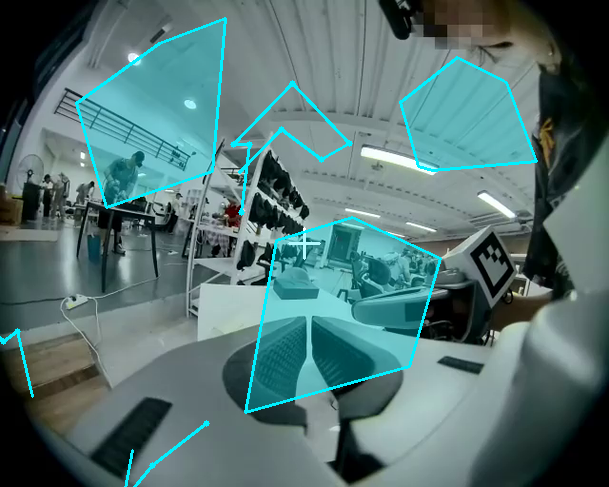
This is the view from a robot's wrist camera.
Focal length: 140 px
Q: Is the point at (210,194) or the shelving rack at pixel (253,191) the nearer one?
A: The shelving rack at pixel (253,191).
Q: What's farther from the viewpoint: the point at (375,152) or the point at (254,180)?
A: The point at (375,152).
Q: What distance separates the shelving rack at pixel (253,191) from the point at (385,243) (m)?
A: Around 5.40 metres.
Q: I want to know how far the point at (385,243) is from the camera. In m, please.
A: Around 5.26 metres.
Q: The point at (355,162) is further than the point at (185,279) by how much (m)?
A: Around 1.16 metres.
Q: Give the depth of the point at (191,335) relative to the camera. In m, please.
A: Around 1.06 metres.
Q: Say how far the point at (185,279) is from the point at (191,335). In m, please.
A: Around 0.75 metres.
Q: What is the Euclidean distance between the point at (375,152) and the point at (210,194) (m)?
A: Around 5.03 metres.
